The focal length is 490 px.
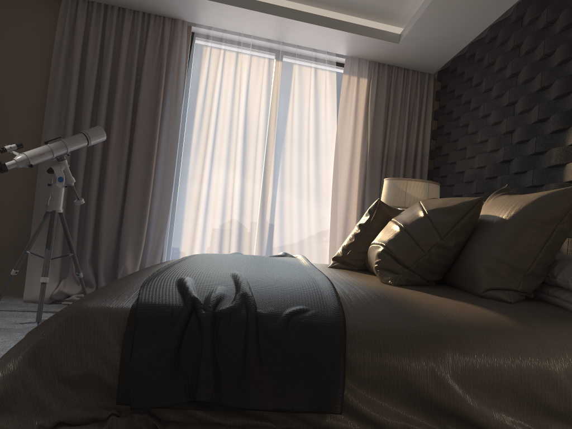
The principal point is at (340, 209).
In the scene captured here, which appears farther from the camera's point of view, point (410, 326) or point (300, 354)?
point (410, 326)

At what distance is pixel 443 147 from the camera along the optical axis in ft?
15.0

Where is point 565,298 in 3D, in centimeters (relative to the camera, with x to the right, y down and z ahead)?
(81, 32, 178)

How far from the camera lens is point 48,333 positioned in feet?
3.98

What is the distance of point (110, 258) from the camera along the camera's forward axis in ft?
13.2

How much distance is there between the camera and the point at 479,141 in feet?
12.4

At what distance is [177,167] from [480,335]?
3520 mm

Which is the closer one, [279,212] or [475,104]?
[475,104]

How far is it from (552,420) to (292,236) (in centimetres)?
346

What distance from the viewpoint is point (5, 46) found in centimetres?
400

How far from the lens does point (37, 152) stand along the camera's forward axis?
3311 millimetres

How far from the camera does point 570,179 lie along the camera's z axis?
259 cm

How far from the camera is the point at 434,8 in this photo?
360cm

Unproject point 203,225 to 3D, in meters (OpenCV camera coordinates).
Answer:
(-1.23, 0.14, 4.44)

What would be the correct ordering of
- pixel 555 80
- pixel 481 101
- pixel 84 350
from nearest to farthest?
pixel 84 350 → pixel 555 80 → pixel 481 101

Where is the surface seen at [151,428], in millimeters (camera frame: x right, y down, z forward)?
(-468, 544, 1220)

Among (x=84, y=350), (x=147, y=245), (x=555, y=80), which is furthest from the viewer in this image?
(x=147, y=245)

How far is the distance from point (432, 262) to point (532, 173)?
4.19 feet

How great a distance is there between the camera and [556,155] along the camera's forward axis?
8.95 ft

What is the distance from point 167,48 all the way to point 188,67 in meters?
0.23

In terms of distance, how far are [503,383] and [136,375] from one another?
974mm

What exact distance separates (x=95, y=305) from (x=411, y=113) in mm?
4148

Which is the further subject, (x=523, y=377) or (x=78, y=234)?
(x=78, y=234)
